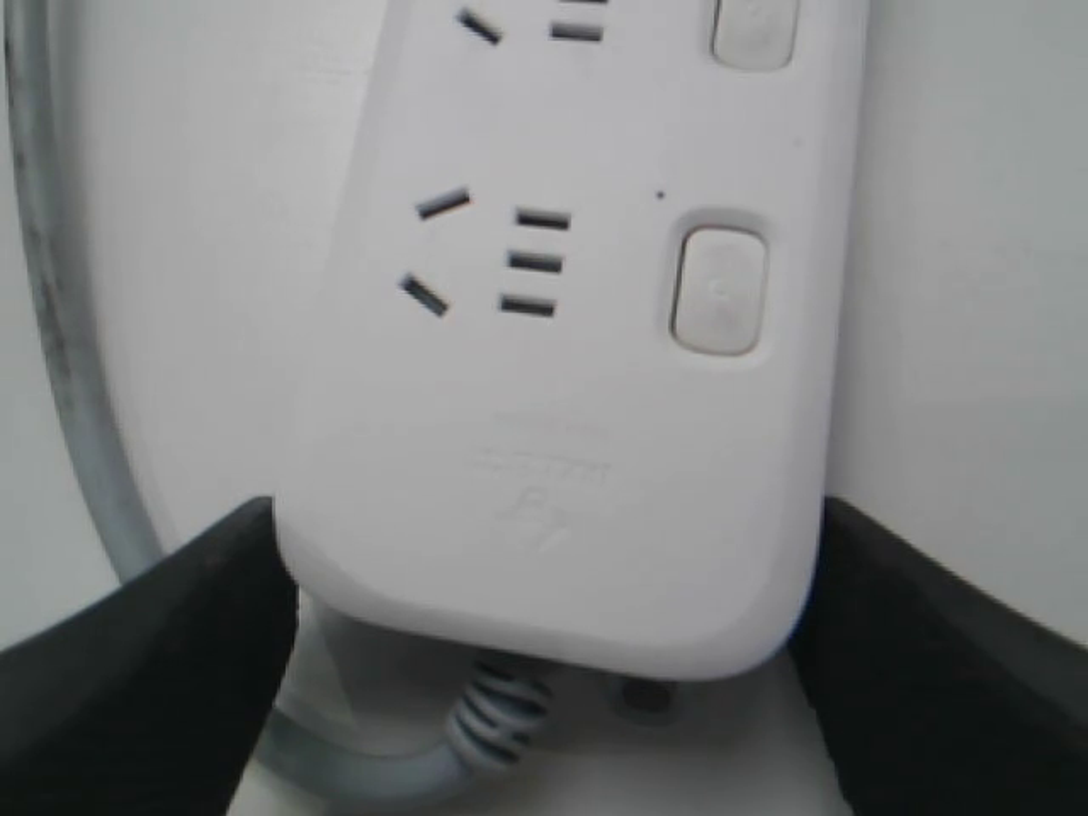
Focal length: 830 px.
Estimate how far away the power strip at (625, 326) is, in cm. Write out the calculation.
Physical span ~ 6.3 cm
Edge pixels: (323, 297), (834, 346)
Span in pixels = sqrt((834 - 323)**2 + (346 - 297)**2) = 513 px
Distance = focal length * physical span / span in pixels = 830 * 6.3 / 513 = 10.2 cm
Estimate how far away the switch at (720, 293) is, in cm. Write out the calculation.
Physical span ~ 1.6 cm
Edge pixels: (713, 352), (728, 230)
Span in pixels = sqrt((728 - 713)**2 + (352 - 230)**2) = 123 px
Distance = focal length * physical span / span in pixels = 830 * 1.6 / 123 = 10.8 cm
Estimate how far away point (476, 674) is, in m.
0.114
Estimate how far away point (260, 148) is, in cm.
15.4
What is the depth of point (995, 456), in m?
0.132
